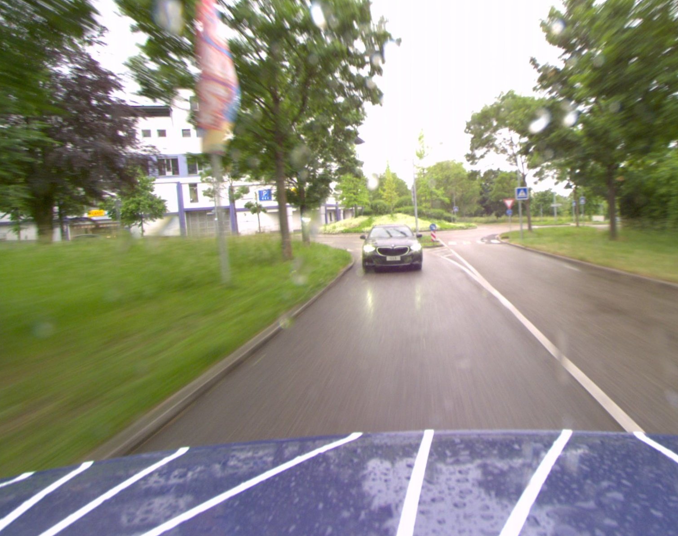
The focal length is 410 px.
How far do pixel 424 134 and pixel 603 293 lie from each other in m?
46.7

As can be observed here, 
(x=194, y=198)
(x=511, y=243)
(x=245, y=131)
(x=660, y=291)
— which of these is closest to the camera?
(x=660, y=291)

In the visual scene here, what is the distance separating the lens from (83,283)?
32.4ft

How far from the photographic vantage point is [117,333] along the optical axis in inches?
261

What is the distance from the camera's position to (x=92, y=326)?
6949 millimetres

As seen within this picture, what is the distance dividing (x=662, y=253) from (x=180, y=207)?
6497 centimetres

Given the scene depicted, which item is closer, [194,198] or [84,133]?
[84,133]

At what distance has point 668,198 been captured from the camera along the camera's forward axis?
19.9 metres

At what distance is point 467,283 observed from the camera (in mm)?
9967

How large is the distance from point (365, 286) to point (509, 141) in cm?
2874

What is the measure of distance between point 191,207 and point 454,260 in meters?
57.4

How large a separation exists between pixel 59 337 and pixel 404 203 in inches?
1780

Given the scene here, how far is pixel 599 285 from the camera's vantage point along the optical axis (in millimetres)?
8469

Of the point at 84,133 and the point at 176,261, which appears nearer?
the point at 176,261

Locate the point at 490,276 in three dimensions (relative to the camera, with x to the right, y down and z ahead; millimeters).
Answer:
(4260, 267, 10847)

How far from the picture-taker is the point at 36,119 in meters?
5.60

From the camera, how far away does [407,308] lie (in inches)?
304

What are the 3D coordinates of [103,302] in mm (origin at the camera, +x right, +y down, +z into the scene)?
(-3624, 499, 7706)

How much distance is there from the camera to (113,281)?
9.32m

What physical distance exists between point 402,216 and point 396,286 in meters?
35.1

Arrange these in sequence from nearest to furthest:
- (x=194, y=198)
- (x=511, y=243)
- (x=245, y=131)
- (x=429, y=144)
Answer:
(x=245, y=131), (x=511, y=243), (x=429, y=144), (x=194, y=198)

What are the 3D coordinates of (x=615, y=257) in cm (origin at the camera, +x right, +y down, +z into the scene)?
(838, -23, 1094)

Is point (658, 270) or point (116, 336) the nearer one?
point (116, 336)
